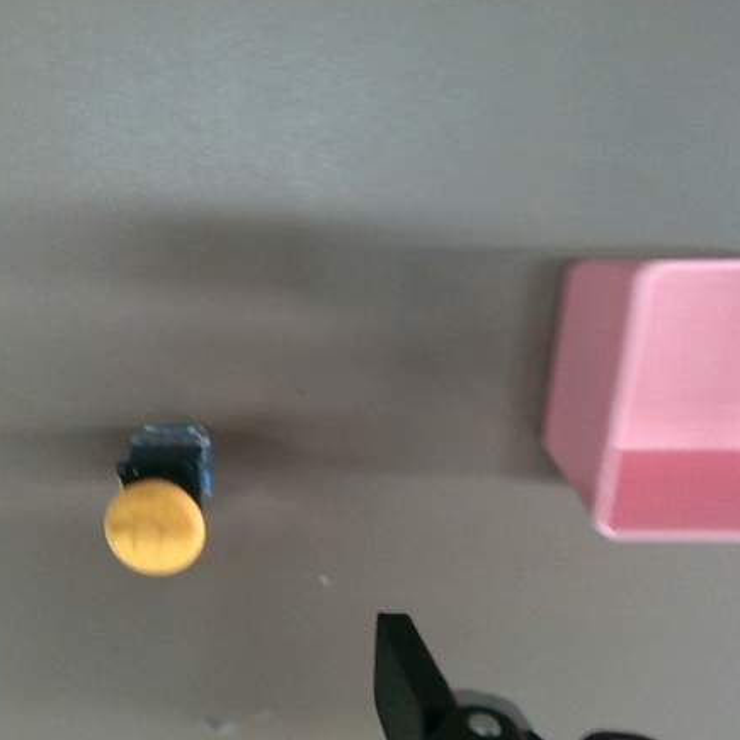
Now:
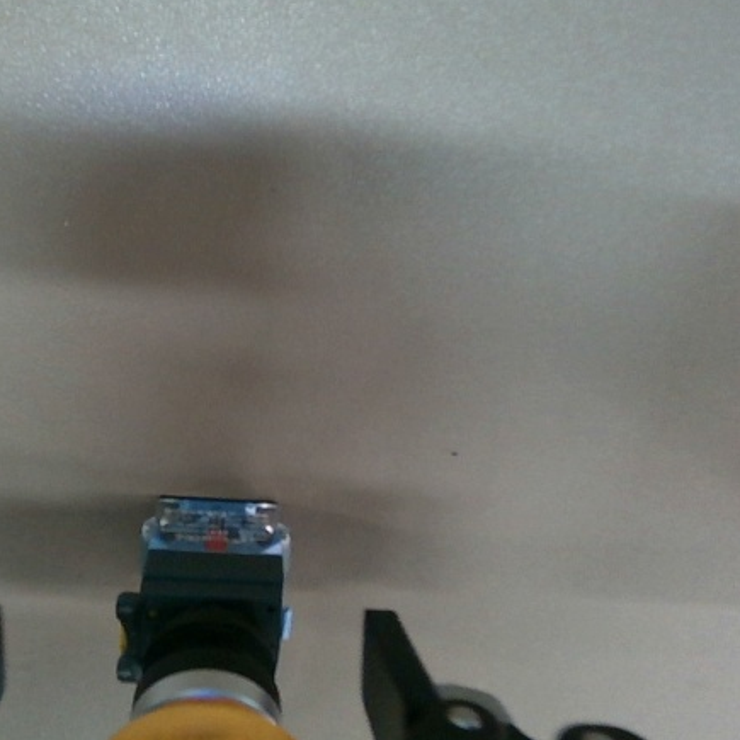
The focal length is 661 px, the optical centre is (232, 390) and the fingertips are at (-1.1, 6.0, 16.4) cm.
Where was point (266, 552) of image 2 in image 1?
[195, 445]
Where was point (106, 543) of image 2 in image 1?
[110, 452]
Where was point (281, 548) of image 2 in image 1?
[203, 444]
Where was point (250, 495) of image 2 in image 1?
[190, 421]
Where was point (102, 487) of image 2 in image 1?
[108, 419]
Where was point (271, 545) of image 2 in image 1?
[198, 443]
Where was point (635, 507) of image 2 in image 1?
[413, 419]
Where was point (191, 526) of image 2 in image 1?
[158, 437]
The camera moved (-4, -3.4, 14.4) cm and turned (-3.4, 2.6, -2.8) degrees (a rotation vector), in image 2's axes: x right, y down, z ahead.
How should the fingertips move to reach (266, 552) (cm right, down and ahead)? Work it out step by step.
Match in image 1: (195, 445)
Lens distortion: small
Without the rotation = (195, 445) rotated by (3.4, -2.6, 2.8) degrees = (163, 403)
Parallax in y = 403 - 552 = -149 px
Pixels from centre = 403 - 390 = 13 px
Depth = (focal length * move down - pixels from centre * move ahead) / parallax = (661 * (-3.4) - 13 * 14.4) / (-149) = (-2247.4 - 187.2) / (-149) = -2434.6 / (-149) = 16.3 cm
Right of the camera = (x - centre x) * depth / focal length = (266 - 232) * 16.3 / 661 = 0.8 cm
Down from the camera = (y - centre y) * depth / focal length = (552 - 390) * 16.3 / 661 = 4.0 cm
From the fingertips = (right, down, depth) - fingertips = (0.8, 4.0, 16.3) - (-1.1, 6.0, 16.4) = (1.9, -2.0, -0.1) cm
Between the fingers? no
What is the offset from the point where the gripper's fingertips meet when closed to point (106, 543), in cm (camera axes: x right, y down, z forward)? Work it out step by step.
Match in image 1: (110, 452)
Lens distortion: small
Without the rotation = (110, 452) rotated by (3.4, -2.6, 2.8) degrees = (77, 406)
Parallax in y = 406 - 543 = -137 px
Pixels from centre = 406 - 390 = 16 px
Depth = (focal length * move down - pixels from centre * move ahead) / parallax = (661 * (-3.4) - 16 * 14.4) / (-137) = (-2247.4 - 230.4) / (-137) = -2477.8 / (-137) = 18.1 cm
Right of the camera = (x - centre x) * depth / focal length = (106 - 232) * 18.1 / 661 = -3.5 cm
Down from the camera = (y - centre y) * depth / focal length = (543 - 390) * 18.1 / 661 = 4.2 cm
From the fingertips = (right, down, depth) - fingertips = (-3.5, 4.2, 18.1) - (-1.1, 6.0, 16.4) = (-2.4, -1.8, 1.7) cm
Between the fingers? no
